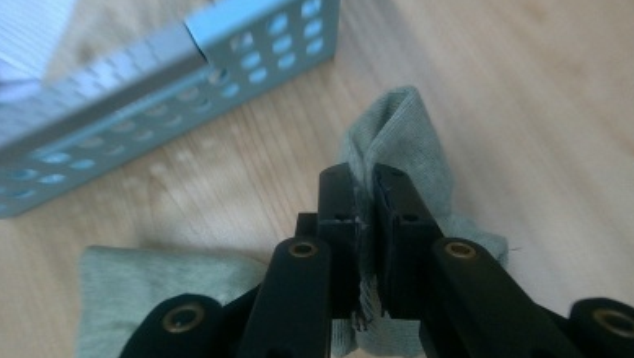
> Locate a grey-green sock and estimate the distance from the camera (mm). If something is missing from the image, reply "skip".
[400, 137], 118 mm
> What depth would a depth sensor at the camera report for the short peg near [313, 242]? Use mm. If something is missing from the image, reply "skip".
skip
